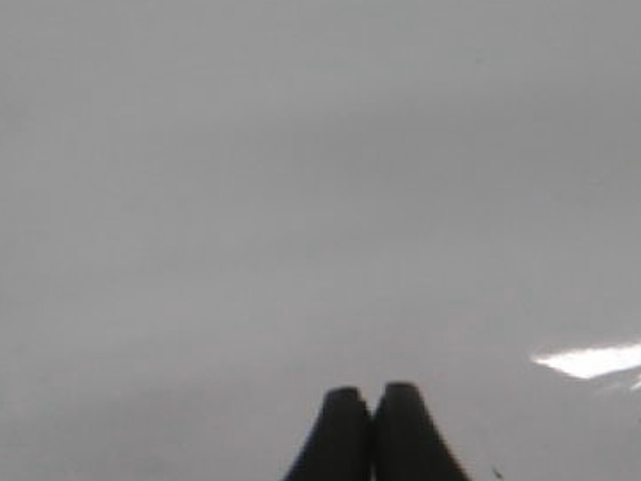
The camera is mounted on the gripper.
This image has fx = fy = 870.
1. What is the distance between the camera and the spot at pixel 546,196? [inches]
Around 8.2 in
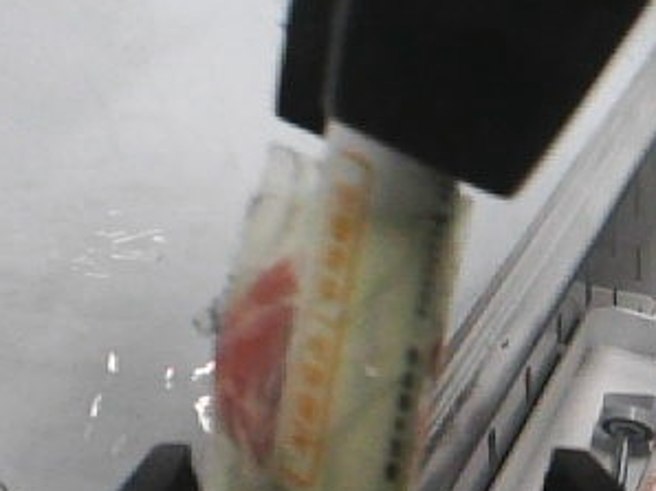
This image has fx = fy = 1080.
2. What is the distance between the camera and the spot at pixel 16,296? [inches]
Around 9.2 in
